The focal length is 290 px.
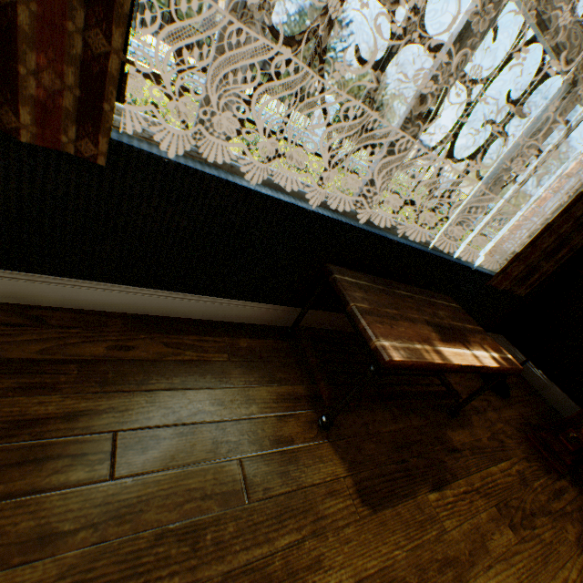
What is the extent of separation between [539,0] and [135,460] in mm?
2361

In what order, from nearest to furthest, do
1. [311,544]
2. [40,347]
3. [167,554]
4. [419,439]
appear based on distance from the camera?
1. [167,554]
2. [311,544]
3. [40,347]
4. [419,439]

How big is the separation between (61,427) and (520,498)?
2328 mm

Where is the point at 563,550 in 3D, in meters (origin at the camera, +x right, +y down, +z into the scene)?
(1.43, 1.36, 1.53)

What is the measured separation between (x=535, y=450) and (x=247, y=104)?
2954 millimetres

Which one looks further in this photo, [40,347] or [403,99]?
[403,99]

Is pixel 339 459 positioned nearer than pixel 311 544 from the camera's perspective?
No

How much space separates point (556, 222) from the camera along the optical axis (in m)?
2.02

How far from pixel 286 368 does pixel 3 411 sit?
44.4 inches

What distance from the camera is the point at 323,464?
50.5 inches

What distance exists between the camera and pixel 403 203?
81.0 inches

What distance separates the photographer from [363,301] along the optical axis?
140 cm

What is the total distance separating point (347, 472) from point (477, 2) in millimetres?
2025

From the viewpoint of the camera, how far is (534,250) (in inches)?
84.8

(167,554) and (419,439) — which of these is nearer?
(167,554)

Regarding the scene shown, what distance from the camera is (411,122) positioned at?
1389 mm

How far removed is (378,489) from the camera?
1.31 meters

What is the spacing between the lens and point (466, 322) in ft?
6.20

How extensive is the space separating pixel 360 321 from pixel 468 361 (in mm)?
639

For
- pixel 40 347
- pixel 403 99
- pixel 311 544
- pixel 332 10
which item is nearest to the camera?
pixel 311 544

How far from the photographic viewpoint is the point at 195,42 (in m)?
53.7

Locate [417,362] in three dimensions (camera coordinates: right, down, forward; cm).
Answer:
(52, 29, 121)

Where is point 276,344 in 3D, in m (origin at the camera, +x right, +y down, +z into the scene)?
(-0.09, 0.32, 1.73)
